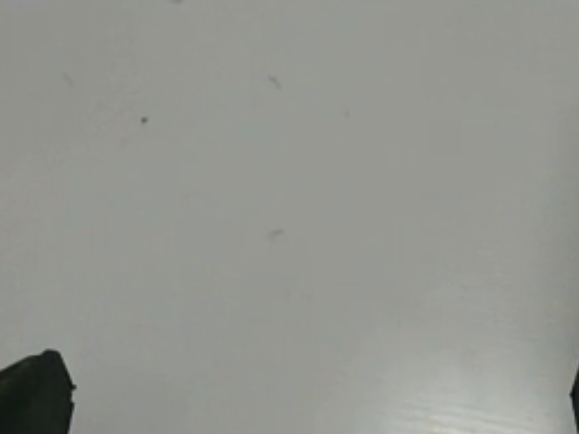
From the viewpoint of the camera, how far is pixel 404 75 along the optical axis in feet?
1.587

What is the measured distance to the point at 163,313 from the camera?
1.445 feet

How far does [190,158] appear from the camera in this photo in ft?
1.515

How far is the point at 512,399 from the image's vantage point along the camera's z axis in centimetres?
44.4

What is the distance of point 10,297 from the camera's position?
0.436 m

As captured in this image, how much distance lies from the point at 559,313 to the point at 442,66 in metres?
0.150

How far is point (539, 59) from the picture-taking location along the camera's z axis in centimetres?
49.4

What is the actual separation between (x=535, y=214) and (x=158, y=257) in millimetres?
200

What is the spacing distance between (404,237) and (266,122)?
9.4 centimetres

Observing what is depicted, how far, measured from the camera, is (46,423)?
0.142 metres

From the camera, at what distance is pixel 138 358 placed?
17.07 inches

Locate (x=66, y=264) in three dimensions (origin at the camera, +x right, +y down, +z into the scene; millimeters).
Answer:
(-109, 24, 443)

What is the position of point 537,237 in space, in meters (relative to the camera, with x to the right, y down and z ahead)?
(0.134, 0.011, 0.467)

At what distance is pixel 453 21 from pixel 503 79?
4.3cm

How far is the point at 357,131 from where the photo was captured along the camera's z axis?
473mm

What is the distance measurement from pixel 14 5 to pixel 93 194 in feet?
0.361

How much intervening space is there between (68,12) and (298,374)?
0.734 ft

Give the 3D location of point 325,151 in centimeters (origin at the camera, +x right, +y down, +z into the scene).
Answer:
(2.0, -3.4, 46.9)
